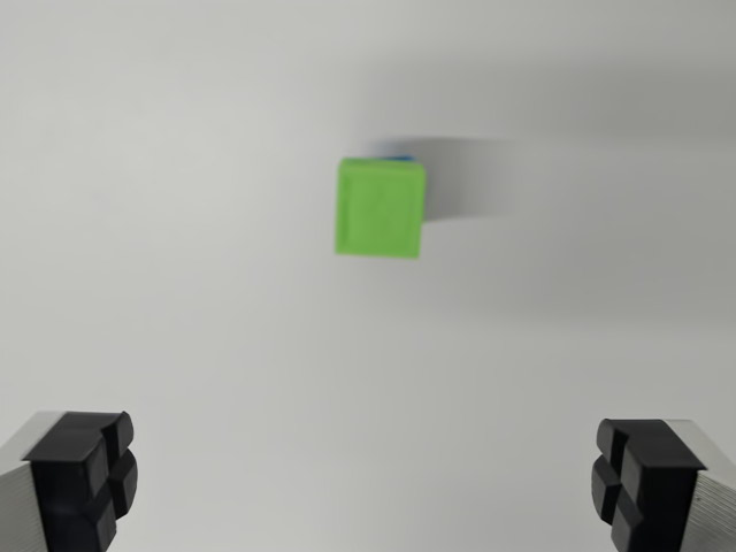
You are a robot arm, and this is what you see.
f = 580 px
> Check whether the spot at 488,37 lies at a greater depth than the spot at 329,372. True or false?
false
